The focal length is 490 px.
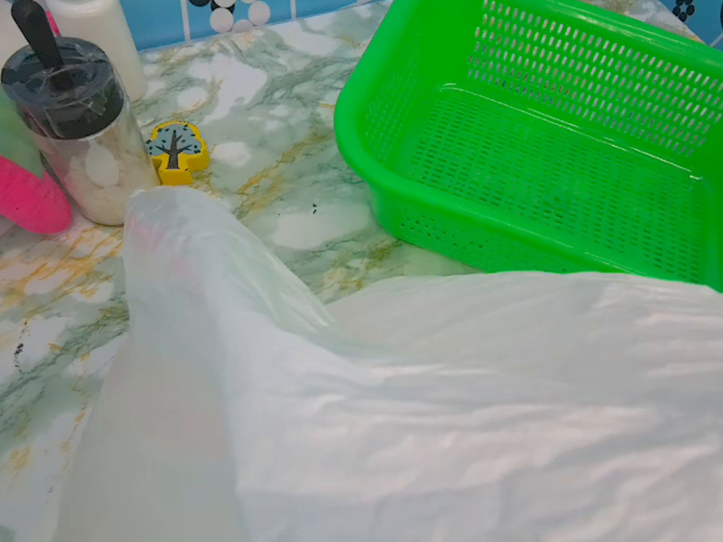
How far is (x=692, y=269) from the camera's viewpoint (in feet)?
1.40

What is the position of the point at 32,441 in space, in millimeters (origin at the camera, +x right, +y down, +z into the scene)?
(-208, 103, 319)

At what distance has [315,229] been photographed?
42.2cm

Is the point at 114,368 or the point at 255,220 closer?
the point at 114,368

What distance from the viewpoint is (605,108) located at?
48.6 cm

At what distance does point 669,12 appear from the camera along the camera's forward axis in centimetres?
64.7

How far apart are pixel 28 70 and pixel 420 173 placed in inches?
11.60

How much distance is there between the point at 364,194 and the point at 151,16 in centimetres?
28.7

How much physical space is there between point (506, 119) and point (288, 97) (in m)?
0.22

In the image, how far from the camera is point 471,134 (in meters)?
0.49

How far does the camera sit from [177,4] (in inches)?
20.89

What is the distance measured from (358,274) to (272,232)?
0.08 metres

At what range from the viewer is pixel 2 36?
0.40 m

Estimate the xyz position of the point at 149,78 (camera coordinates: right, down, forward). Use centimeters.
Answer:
(-20.1, -17.1, 49.9)

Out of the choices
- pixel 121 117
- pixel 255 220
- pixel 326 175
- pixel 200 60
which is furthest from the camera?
pixel 200 60

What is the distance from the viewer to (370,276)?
40.4 cm

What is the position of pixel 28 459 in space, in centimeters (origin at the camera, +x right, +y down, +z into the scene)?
(-20.7, 11.2, 31.3)

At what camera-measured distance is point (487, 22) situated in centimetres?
47.6

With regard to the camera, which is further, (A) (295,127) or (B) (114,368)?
(A) (295,127)

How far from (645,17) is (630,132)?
242 millimetres

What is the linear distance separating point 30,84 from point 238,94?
20.2cm

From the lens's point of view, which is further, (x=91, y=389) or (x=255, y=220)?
(x=255, y=220)

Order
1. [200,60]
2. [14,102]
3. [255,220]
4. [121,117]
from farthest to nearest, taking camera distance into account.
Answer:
[200,60]
[255,220]
[121,117]
[14,102]
